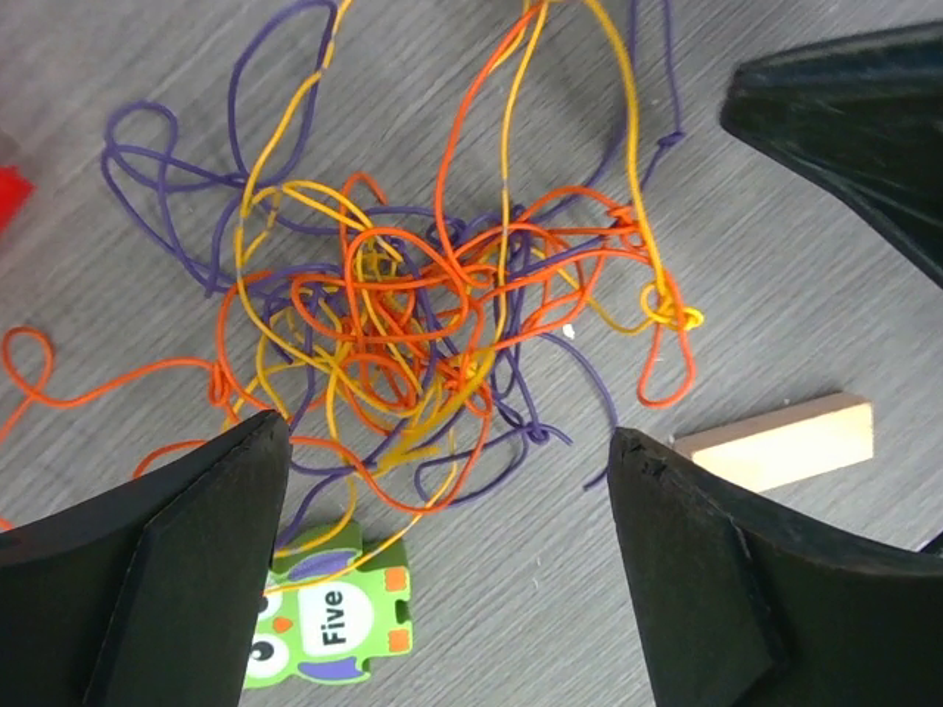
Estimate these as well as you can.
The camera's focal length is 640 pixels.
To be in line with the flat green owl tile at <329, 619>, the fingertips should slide 42 mm left.
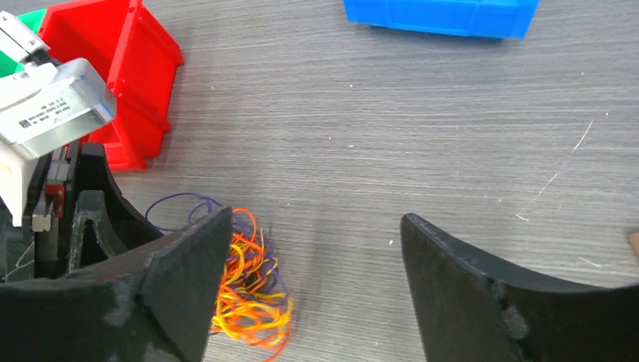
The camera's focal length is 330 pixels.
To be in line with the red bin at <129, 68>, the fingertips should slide 175 mm left.
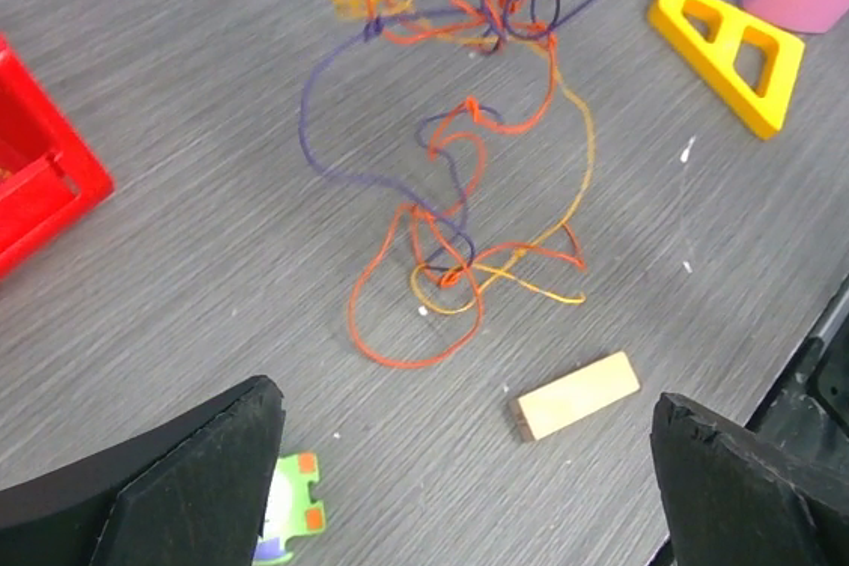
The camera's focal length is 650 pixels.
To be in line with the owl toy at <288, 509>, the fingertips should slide 81 mm left.
